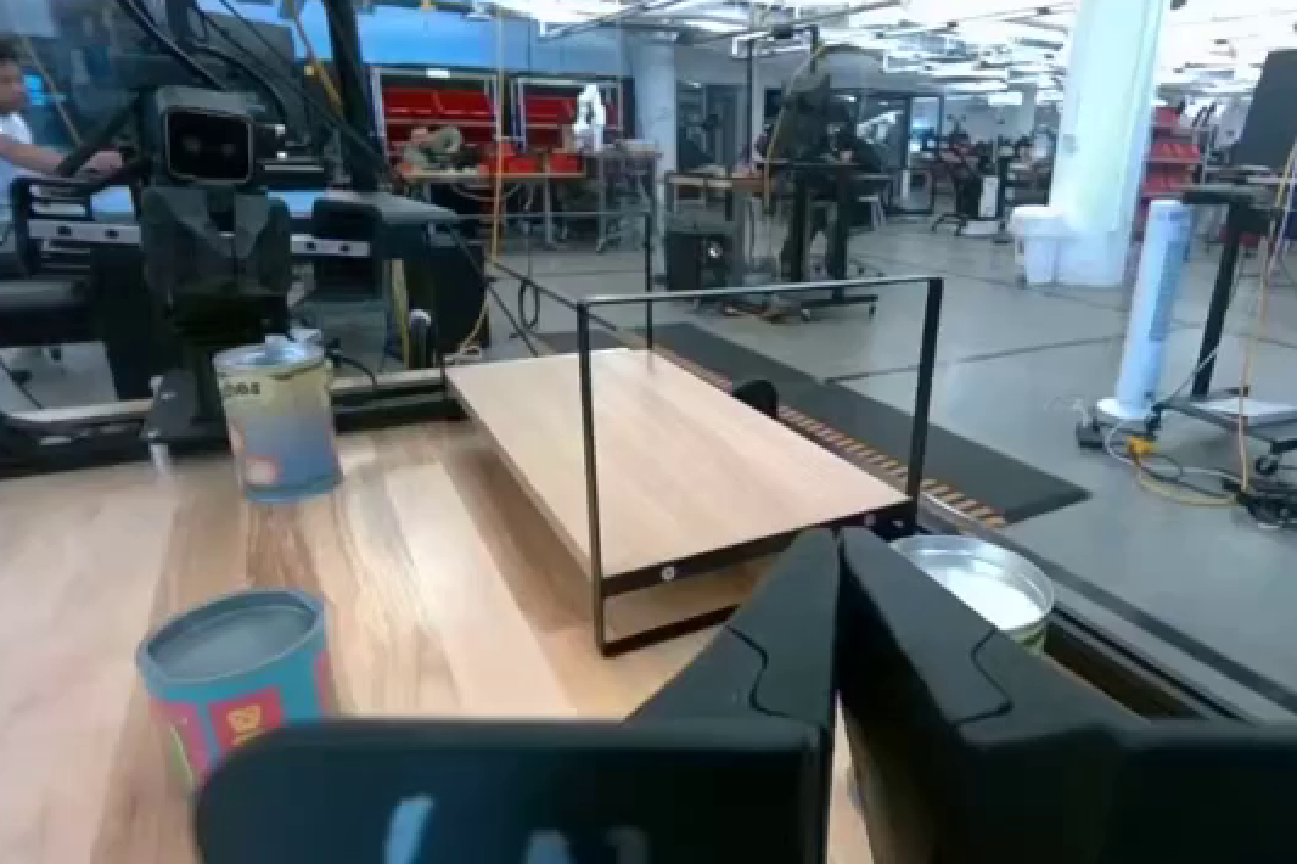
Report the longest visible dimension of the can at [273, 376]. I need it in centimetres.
Approx. 10.9 cm
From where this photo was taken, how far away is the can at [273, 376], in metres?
Approx. 0.530 m
